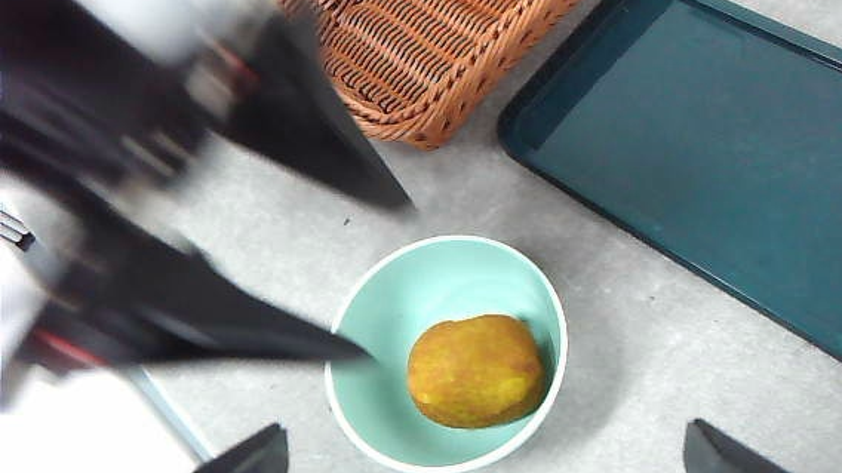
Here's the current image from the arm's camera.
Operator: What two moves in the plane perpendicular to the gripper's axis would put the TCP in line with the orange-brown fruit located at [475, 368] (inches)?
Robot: 0.2 to the left; 3.2 down
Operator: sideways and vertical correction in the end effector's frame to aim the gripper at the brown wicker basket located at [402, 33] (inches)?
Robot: 2.3 to the left; 2.6 up
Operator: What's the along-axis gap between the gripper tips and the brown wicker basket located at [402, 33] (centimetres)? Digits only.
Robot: 40.1
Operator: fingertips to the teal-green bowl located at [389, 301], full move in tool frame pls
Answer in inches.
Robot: 2.1 to the left; 2.7 down; 9.0 forward
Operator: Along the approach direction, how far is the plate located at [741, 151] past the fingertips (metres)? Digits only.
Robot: 0.281
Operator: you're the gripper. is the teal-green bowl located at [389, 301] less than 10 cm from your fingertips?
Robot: nope
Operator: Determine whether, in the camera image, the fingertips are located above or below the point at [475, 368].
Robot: below
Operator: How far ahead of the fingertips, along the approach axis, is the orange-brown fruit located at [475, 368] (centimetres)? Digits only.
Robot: 17.9
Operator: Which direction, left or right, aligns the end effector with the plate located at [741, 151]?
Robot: right
